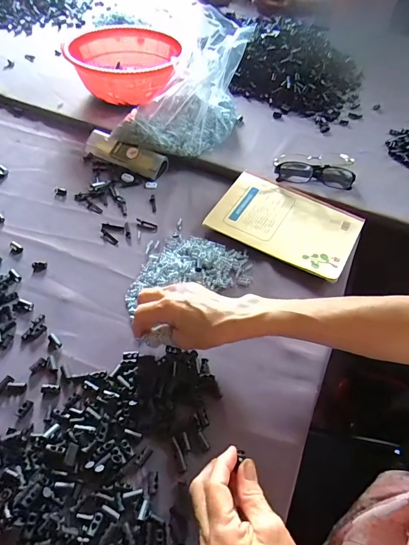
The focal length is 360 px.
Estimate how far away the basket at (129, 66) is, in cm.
74.4
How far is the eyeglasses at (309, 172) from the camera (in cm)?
60.8
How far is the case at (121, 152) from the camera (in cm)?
63.5
